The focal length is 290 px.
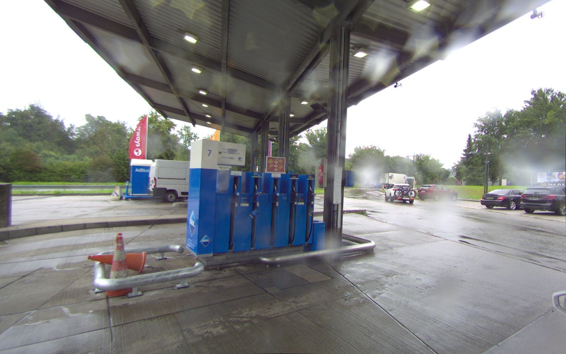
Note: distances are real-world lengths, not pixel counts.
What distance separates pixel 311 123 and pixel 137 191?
12621mm

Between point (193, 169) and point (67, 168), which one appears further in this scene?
point (67, 168)

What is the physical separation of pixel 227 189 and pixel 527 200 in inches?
775

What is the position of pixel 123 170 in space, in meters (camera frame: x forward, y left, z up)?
(39.10, 21.74, 1.07)

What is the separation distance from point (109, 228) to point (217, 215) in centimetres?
489

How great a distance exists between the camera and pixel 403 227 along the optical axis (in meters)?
9.08

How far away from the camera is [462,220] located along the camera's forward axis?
11.2 m

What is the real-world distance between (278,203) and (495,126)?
2205 inches

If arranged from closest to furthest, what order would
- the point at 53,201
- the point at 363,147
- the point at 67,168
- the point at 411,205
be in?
the point at 53,201
the point at 411,205
the point at 67,168
the point at 363,147

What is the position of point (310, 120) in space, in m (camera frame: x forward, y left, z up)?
(19.92, -1.72, 3.88)

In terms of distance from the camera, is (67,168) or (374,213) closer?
(374,213)

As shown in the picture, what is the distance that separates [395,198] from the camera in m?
23.2

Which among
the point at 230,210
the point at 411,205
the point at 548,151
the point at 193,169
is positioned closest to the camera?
the point at 193,169

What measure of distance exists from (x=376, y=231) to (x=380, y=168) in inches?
2936

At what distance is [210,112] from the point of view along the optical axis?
20311 millimetres

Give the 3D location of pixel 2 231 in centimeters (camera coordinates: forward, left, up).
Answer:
(675, 657, -118)

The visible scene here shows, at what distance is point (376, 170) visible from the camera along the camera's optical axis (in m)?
79.3

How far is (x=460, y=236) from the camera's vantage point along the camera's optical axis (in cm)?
801

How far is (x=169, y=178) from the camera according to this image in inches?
674

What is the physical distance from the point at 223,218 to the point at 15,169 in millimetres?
41920

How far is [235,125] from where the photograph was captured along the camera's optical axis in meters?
22.8

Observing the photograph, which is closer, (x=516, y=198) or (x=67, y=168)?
(x=516, y=198)

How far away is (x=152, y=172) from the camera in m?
16.6
